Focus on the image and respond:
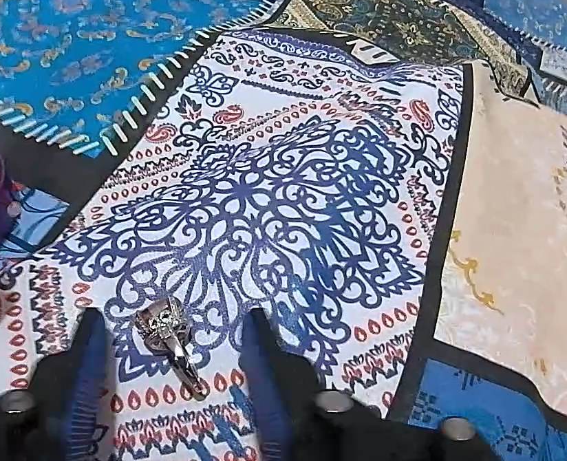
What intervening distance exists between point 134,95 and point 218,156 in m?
0.069

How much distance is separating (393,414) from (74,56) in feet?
0.894

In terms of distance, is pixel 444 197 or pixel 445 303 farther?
pixel 444 197

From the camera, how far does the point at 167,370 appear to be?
0.376ft

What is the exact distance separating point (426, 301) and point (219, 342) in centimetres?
7.2

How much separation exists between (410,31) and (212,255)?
316 mm

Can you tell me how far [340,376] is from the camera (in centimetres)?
12.0

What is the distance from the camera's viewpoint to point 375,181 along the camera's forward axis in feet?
0.527

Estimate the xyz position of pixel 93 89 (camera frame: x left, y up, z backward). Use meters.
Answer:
(0.111, 0.086, -0.226)

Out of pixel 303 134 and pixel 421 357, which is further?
pixel 303 134

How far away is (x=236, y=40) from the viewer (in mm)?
255

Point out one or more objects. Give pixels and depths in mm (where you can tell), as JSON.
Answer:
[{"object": "silver ring", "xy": [171, 337]}, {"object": "patterned bedspread", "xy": [319, 189], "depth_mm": 153}]

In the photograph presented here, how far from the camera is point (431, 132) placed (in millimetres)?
187

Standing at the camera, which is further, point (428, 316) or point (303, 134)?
point (303, 134)

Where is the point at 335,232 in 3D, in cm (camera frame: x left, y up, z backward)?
(-1.8, -0.1, -14.6)

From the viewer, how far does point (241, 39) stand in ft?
0.840

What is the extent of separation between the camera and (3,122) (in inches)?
8.15

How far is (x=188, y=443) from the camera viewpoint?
4.07 inches
